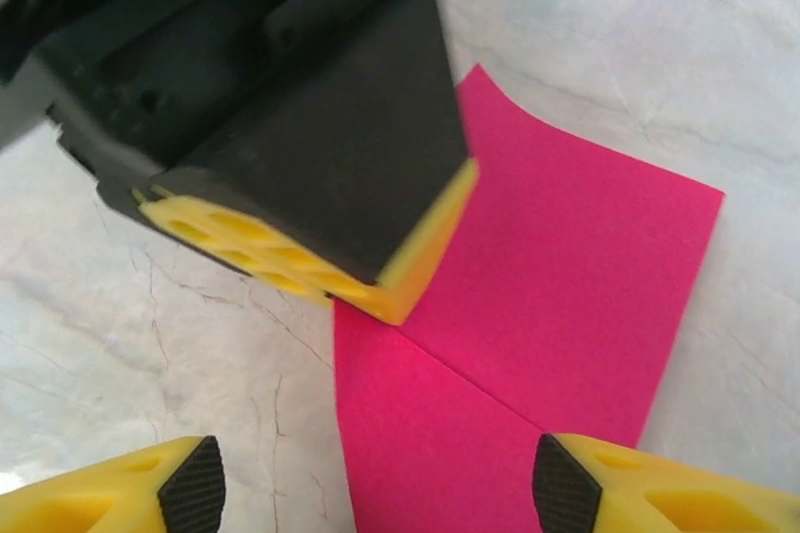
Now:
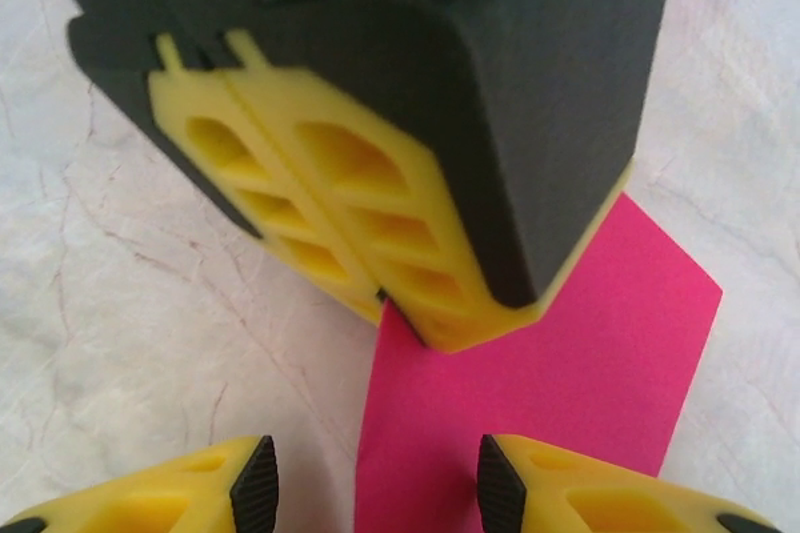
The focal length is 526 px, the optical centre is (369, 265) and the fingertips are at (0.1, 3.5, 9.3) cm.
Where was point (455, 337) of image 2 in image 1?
[384, 312]
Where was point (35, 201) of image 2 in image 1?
[130, 275]
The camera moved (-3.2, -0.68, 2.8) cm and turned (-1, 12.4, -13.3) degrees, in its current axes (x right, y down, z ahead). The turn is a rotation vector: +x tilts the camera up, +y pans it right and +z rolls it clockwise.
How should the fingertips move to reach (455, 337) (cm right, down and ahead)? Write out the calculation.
Match in image 1: (384, 312)
Lens distortion: small
Corrected for the turn = (384, 312) rotated by (1, -12.4, 13.3) degrees = (260, 292)
Shift in x = 260 - 455 = -195 px
Pixels from centre = 260 - 369 = -109 px
Depth = (focal length * move right - pixels from centre * move ahead) / shift = (526 * (-3.2) - (-109) * 2.8) / (-195) = (-1683.2 - (-305.2)) / (-195) = -1378 / (-195) = 7.1 cm
Right of the camera = (x - centre x) * depth / focal length = (455 - 369) * 7.1 / 526 = 1.2 cm
Down from the camera = (y - centre y) * depth / focal length = (337 - 265) * 7.1 / 526 = 1.0 cm
Offset = (right, down, depth) - fingertips = (1.2, 1.0, 7.1) - (0.1, 3.5, 9.3) = (1.1, -2.5, -2.2) cm
Between the fingers? no
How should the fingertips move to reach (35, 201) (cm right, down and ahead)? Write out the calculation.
Match in image 1: (130, 275)
Lens distortion: small
Corrected for the turn = (130, 275) rotated by (1, -12.4, 13.3) degrees = (-18, 189)
Shift in x = -18 - 35 = -53 px
Pixels from centre = -18 - 369 = -387 px
Depth = (focal length * move right - pixels from centre * move ahead) / shift = (526 * (-3.2) - (-387) * 2.8) / (-53) = (-1683.2 - (-1083.6)) / (-53) = -599.6 / (-53) = 11.3 cm
Right of the camera = (x - centre x) * depth / focal length = (35 - 369) * 11.3 / 526 = -7.2 cm
Down from the camera = (y - centre y) * depth / focal length = (201 - 265) * 11.3 / 526 = -1.4 cm
Offset = (right, down, depth) - fingertips = (-7.2, -1.4, 11.3) - (0.1, 3.5, 9.3) = (-7.3, -4.9, 2.0) cm
Between the fingers? no
